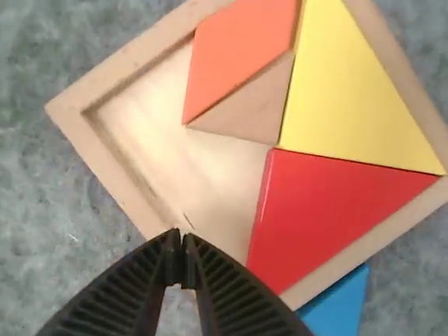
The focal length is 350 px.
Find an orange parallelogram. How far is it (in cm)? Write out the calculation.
Position in the image: (238, 46)
Endpoints: (209, 17), (252, 76)
Span in pixels = √((252 − 209)² + (76 − 17)²) = 73 px
Physical span ≈ 2.7 cm
Depth = focal length × physical span ÷ span in pixels = 350 × 2.7 ÷ 73 = 12.9 cm
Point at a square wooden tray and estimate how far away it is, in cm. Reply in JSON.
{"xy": [118, 151], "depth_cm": 13.9}
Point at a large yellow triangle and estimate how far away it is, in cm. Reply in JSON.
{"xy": [347, 93], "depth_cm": 13.6}
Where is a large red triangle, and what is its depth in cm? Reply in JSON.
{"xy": [324, 205], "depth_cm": 14.0}
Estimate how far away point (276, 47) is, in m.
0.133
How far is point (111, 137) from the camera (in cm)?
13.9
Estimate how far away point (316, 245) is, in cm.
14.2
